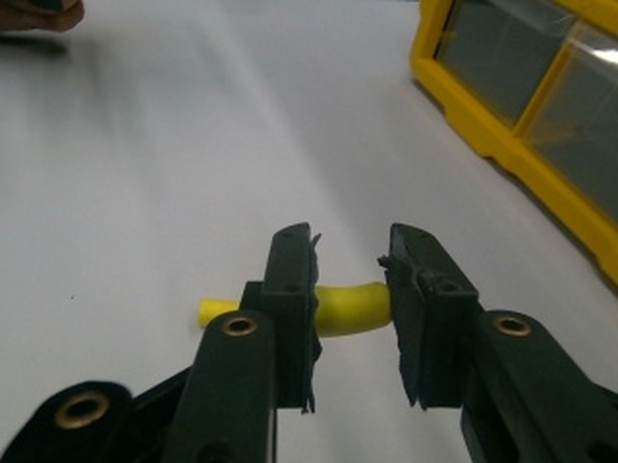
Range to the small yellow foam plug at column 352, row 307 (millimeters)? Approx. 104 millimeters
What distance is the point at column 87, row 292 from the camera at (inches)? Approx. 7.7 inches
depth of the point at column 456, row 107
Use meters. Approx. 0.331 meters
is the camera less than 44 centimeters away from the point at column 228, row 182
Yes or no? Yes
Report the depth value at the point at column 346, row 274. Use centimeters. Approx. 22.4 centimeters
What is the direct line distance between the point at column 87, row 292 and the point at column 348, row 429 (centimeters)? Approx. 13.2 centimeters
